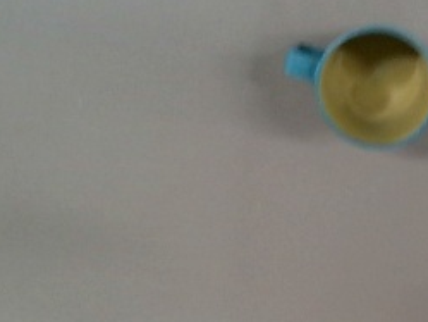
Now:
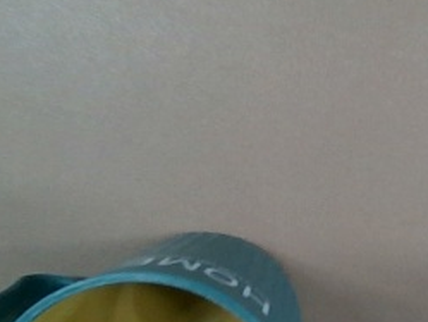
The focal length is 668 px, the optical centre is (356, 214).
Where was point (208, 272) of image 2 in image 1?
[399, 32]
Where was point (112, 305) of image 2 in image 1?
[333, 63]
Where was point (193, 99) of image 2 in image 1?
out of view
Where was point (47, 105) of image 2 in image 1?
out of view
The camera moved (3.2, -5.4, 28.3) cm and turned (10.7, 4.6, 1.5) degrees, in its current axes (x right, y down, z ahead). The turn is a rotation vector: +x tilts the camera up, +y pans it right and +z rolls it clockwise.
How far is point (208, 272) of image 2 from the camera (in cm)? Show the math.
Same point in image 1: (399, 32)
Lens distortion: small
Corrected for the turn = (399, 32) rotated by (-10.7, -4.6, -1.5) degrees = (342, 161)
Shift in x = 342 - 208 = 134 px
Pixels from centre = 342 - 356 = -14 px
Depth = (focal length * move right - pixels from centre * move ahead) / shift = (668 * 3.2 - (-14) * 28.3) / 134 = (2137.6 - (-396.2)) / 134 = 2533.8 / 134 = 18.9 cm
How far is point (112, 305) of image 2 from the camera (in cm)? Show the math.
Same point in image 1: (333, 63)
Lens distortion: small
Corrected for the turn = (333, 63) rotated by (-10.7, -4.6, -1.5) degrees = (278, 191)
Shift in x = 278 - 112 = 166 px
Pixels from centre = 278 - 356 = -78 px
Depth = (focal length * move right - pixels from centre * move ahead) / shift = (668 * 3.2 - (-78) * 28.3) / 166 = (2137.6 - (-2207.4)) / 166 = 4345 / 166 = 26.2 cm
